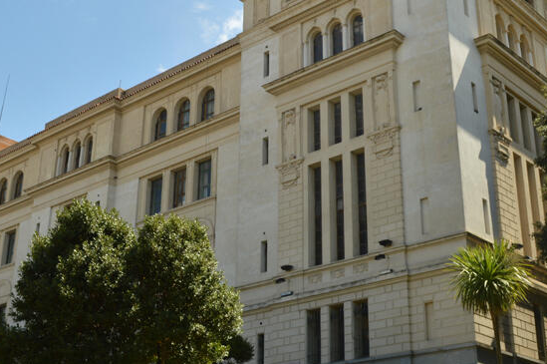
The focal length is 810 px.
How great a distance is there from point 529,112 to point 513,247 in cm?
852

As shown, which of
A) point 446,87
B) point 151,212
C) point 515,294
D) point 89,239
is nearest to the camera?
point 515,294

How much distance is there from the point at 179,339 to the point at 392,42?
55.1ft

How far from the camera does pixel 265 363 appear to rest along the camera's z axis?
32660 mm

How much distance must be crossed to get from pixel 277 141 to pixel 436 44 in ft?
27.1

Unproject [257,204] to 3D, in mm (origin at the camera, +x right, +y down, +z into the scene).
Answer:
(-706, 1000, 35753)

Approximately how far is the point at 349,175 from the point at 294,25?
8657 mm

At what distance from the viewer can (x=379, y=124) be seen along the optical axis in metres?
32.5

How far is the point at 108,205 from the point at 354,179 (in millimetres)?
16211

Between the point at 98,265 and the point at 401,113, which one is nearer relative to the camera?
the point at 98,265

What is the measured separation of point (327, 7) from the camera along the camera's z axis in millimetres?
36288

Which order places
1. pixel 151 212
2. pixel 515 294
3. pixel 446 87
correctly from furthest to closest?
pixel 151 212 > pixel 446 87 > pixel 515 294

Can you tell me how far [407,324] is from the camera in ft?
94.7

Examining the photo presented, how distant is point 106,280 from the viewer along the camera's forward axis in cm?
2119

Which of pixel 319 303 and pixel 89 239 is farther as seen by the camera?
pixel 319 303

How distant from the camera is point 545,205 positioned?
34.9 meters

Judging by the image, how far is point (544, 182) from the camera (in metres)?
33.6

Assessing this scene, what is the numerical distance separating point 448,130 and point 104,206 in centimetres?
2033

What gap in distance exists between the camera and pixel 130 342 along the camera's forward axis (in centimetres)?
2111

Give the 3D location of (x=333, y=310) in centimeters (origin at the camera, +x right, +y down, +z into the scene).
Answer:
(228, 491, 3145)

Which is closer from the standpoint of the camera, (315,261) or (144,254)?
(144,254)

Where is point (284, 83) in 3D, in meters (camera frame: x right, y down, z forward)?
(0.48, -4.38, 36.00)

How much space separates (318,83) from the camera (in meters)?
35.2
